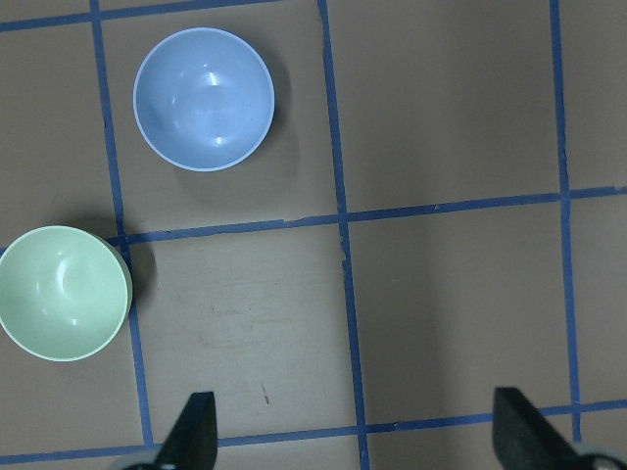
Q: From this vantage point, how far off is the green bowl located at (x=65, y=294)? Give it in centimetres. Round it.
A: approximately 50 cm
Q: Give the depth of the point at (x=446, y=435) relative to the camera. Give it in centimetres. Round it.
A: approximately 51 cm
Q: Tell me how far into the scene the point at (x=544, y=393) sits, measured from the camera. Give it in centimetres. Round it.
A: approximately 51 cm
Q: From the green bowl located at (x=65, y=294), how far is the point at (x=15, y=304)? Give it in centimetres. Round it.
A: approximately 5 cm
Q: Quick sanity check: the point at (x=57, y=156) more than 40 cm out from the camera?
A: yes
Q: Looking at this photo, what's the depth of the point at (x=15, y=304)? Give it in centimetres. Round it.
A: approximately 47 cm
